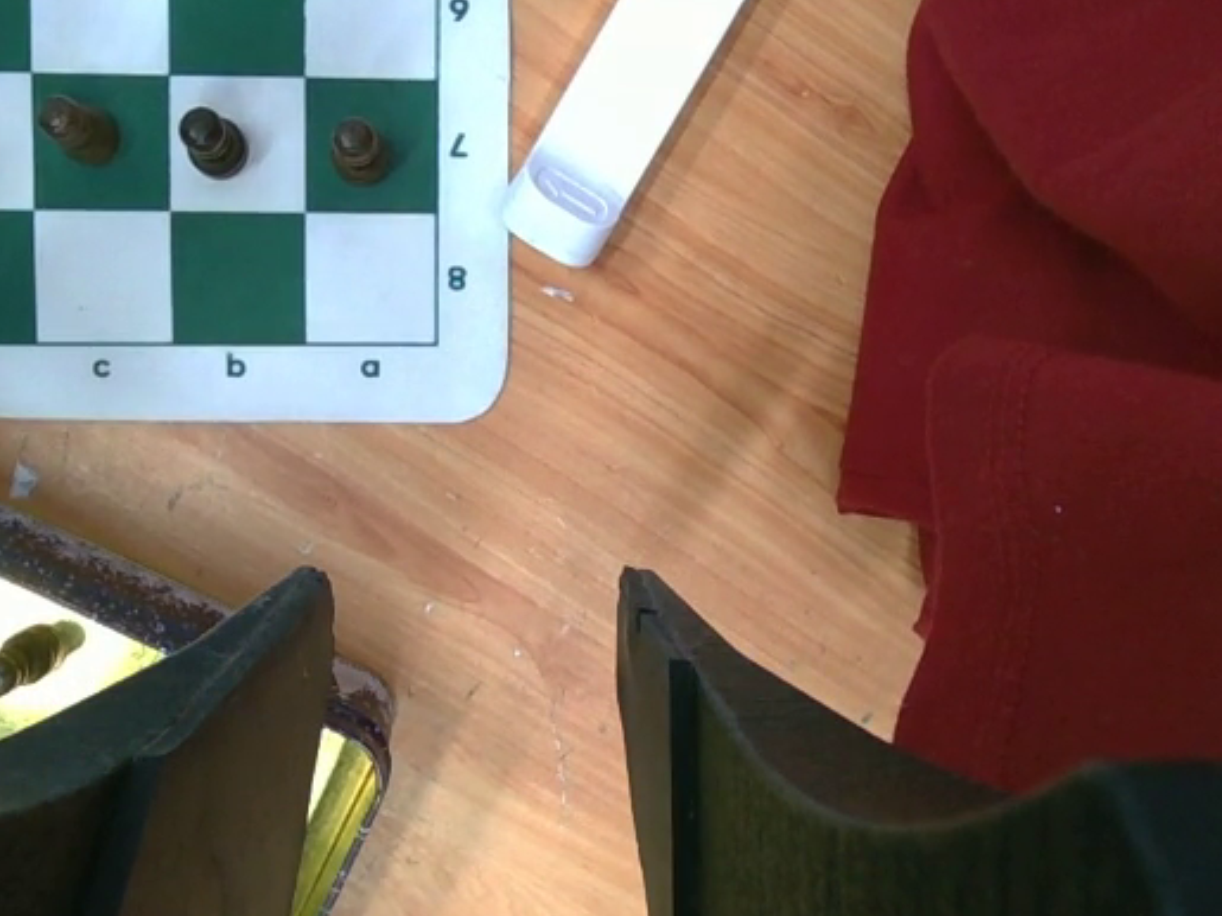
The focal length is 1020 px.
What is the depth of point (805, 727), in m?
0.09
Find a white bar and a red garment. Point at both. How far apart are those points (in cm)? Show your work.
White bar: pixel (622, 81), depth ≈ 27.0 cm
Red garment: pixel (1189, 402), depth ≈ 14.3 cm
Gap in the image plane ≈ 11.4 cm
Depth gap = 27.0 - 14.3 = 12.7 cm
Distance = sqrt(gap in the image plane^2 + depth gap^2) = sqrt(11.4^2 + 12.7^2) = 17.1 cm
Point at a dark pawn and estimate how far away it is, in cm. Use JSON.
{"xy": [217, 148], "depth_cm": 26.0}
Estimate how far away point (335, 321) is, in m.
0.29
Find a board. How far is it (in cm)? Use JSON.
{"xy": [43, 288], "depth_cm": 28.1}
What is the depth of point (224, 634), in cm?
11.3
